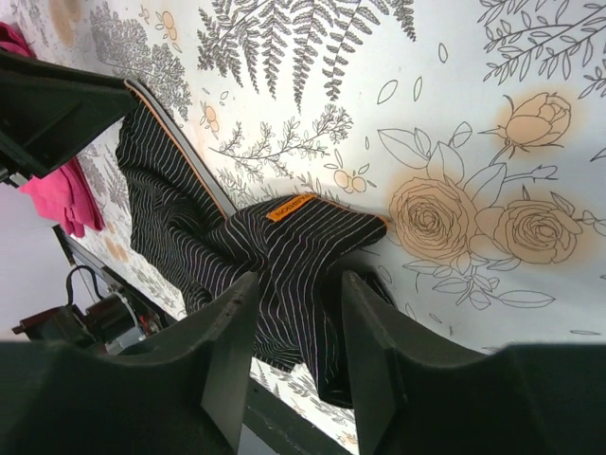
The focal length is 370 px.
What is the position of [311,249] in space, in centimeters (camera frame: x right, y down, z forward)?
(0.4, 0.8, 17.0)

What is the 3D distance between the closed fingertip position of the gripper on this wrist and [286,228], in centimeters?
3.7

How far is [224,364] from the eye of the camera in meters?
0.08

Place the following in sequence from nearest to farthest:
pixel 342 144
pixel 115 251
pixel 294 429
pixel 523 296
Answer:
pixel 523 296 < pixel 342 144 < pixel 294 429 < pixel 115 251

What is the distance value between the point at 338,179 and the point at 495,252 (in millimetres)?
79

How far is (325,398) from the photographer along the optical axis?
0.18 m

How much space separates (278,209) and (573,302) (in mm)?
132

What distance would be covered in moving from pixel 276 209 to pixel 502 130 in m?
0.11

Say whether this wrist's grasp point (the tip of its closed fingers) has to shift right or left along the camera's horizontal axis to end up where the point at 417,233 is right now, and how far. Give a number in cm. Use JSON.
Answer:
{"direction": "right", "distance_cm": 5.3}

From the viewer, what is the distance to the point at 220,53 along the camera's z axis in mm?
206

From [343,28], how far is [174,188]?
0.19 m

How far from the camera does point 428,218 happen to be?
163mm

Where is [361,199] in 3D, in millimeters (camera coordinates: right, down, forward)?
(29, -16, 184)

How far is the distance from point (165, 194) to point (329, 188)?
0.16 meters

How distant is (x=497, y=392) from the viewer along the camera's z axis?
35 millimetres

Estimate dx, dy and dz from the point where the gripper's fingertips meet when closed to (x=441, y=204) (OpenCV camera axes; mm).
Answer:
(59, -31, 6)

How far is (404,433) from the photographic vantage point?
0.06m

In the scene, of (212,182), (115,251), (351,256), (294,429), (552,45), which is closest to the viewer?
(552,45)

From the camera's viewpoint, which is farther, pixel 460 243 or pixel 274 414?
pixel 274 414

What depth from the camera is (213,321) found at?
92 millimetres

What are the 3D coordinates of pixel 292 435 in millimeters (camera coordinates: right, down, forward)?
(-12, 210, 381)

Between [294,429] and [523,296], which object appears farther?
[294,429]

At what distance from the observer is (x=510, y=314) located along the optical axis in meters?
0.15

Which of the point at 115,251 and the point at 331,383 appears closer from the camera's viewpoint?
the point at 331,383

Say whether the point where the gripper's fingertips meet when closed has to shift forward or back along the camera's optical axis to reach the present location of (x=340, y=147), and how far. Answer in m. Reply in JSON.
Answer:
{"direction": "forward", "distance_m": 0.029}

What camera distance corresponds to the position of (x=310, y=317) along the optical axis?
167 millimetres

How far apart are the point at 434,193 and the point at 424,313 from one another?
66 millimetres
